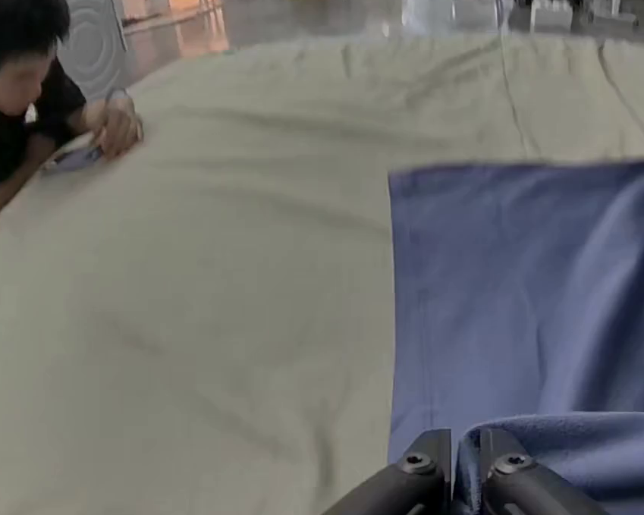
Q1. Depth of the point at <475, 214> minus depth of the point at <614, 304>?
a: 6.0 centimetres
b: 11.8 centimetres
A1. b

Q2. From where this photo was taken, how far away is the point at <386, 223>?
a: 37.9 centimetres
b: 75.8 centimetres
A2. a

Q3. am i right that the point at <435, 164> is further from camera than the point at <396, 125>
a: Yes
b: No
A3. b

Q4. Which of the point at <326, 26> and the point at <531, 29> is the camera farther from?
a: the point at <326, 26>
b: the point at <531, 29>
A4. a

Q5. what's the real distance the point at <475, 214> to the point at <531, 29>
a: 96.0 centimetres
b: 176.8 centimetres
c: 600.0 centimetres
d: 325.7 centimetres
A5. d

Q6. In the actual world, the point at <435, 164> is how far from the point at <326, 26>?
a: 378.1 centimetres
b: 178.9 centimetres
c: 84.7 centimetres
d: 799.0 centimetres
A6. a

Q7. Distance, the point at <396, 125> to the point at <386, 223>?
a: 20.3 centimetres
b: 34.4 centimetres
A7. a

